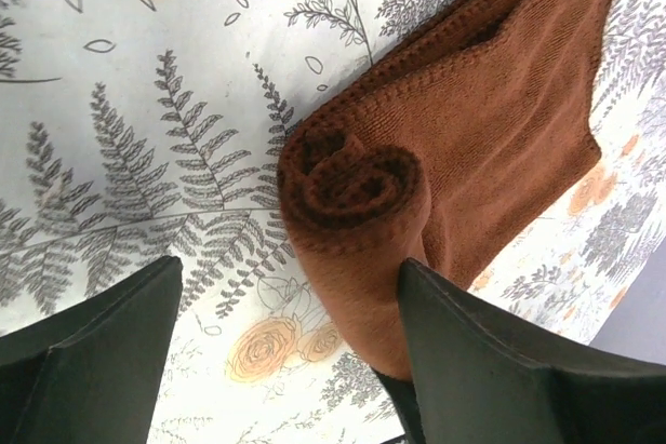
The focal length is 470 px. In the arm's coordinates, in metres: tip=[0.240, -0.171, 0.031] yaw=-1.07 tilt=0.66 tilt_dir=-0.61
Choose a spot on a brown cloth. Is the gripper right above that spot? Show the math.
Brown cloth: at (441, 152)
Where the gripper would land: (243, 223)
Gap right in the image ≈ 0.091 m
Gap up in the image ≈ 0.007 m
Image right, in the arm's axes = (cos(yaw), sin(yaw)) = (cos(-1.07), sin(-1.07)) = (0.480, -0.877)
Image up, in the arm's axes = (-sin(yaw), cos(yaw)) = (0.877, 0.480)
Move = gap right × image right + gap up × image up = 0.091 × (0.480, -0.877) + 0.007 × (0.877, 0.480) = (0.050, -0.076) m
Target = tip + move = (0.240, -0.171) + (0.050, -0.076) = (0.290, -0.247) m
Length of the move = √(0.050² + (-0.076)²) = 0.091 m
Lined up (within 0.02 m)? 0.091 ≥ 0.02, so no
